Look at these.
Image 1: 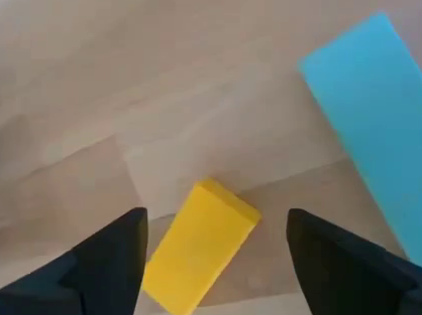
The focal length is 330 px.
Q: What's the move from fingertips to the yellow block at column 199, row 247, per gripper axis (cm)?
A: In the end effector's own frame, reaching the yellow block at column 199, row 247 takes a move of 0.7 cm left, 2.5 cm down and 1.8 cm forward.
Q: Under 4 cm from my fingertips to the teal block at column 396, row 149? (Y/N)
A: N
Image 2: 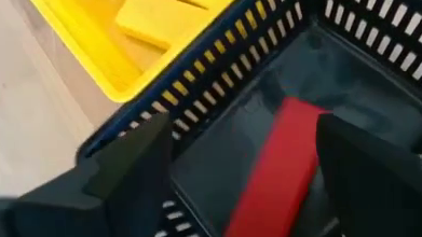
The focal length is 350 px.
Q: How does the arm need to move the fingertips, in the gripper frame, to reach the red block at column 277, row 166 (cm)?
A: From the current fingertip position, the red block at column 277, row 166 is reached by moving 2.1 cm right, 4.4 cm down and 4.2 cm forward.
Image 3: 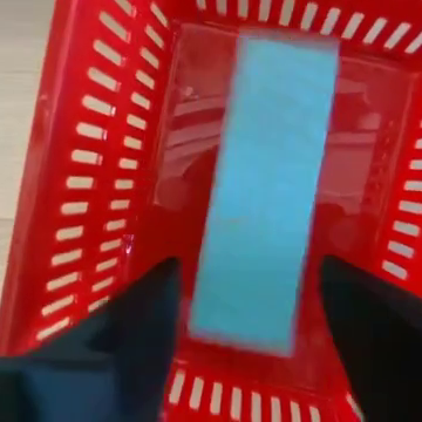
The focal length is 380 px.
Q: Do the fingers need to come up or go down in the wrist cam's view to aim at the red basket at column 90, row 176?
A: Seen from the hand camera, aiming at the red basket at column 90, row 176 calls for a shift up.
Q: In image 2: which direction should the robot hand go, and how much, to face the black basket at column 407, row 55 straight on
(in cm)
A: Aiming the tool tip at the black basket at column 407, row 55 without moving forward requires 8.4 cm right and 0.4 cm up.
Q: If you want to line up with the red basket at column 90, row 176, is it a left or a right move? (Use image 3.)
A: Relative to my fingers, the red basket at column 90, row 176 is on my left.
